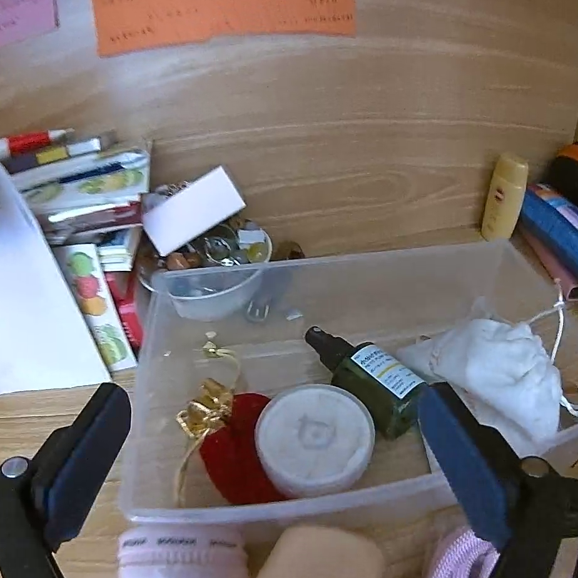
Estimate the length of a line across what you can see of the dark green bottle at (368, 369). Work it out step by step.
Actual size ≈ 3.3 cm
Opposite edges: (346, 390), (387, 352)
Size in pixels = √((387 − 346)² + (390 − 352)²) = 56 px
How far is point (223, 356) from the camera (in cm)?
28.2
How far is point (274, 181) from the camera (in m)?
0.335
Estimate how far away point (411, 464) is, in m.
0.207
